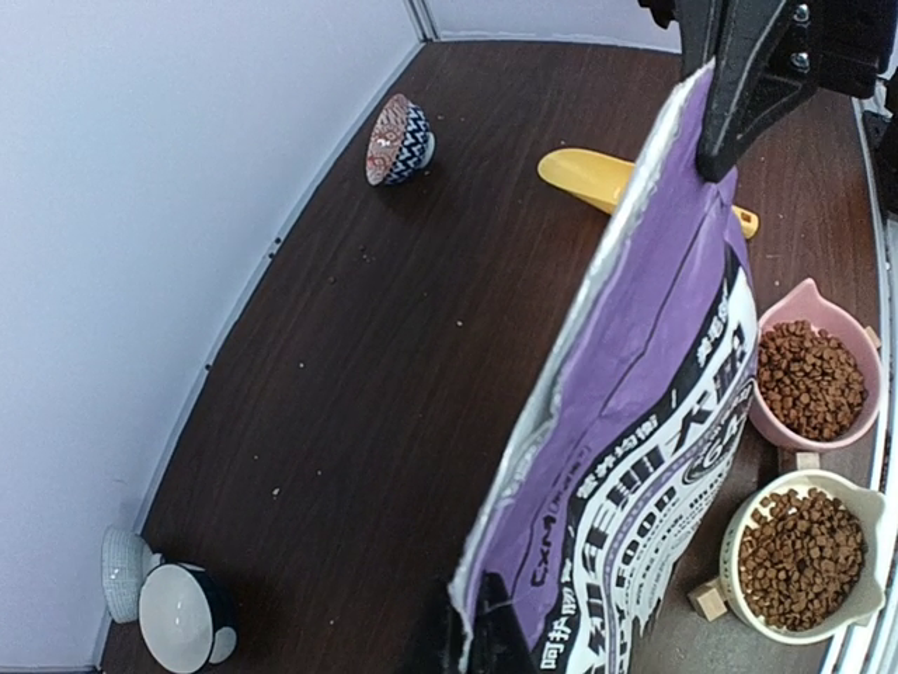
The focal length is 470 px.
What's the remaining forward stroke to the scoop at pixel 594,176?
~0.403 metres

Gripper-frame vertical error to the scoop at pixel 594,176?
0.066 metres up

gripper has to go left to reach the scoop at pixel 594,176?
no

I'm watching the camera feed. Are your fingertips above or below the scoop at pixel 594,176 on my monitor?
below

